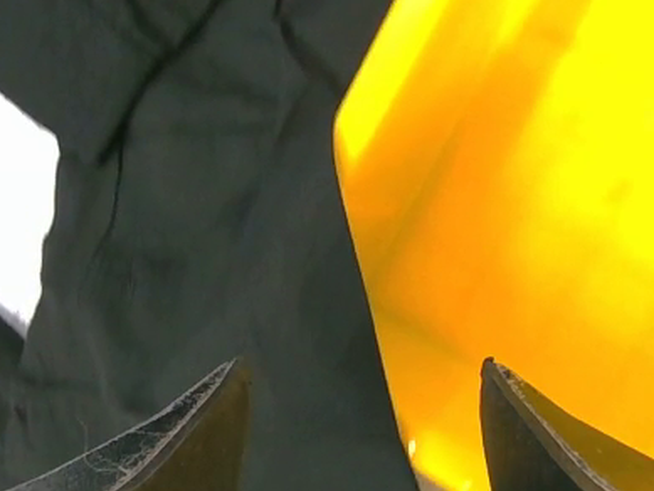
Centering the tool tip on the shirt at (209, 219) calls for a sideways translation of 6 cm to the left.
The distance from the camera to the shirt at (209, 219) is 25 cm.
